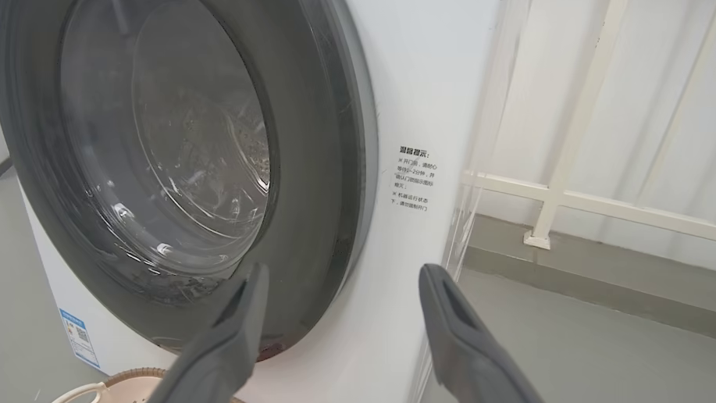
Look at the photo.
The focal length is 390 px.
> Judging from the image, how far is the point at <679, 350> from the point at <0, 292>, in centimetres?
From the point at <679, 350> to the point at <0, 292> it is 148.0 cm.
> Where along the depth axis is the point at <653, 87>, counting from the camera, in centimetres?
Looking through the camera, the point at <653, 87> is about 89.8 cm away.
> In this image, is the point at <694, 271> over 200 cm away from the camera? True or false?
False
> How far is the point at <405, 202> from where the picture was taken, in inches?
The distance from the camera to the point at <405, 202> is 11.2 in.
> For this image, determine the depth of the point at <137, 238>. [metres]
From where the picture was taken, the point at <137, 238> is about 0.434 m away.
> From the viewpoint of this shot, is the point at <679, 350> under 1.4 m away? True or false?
True
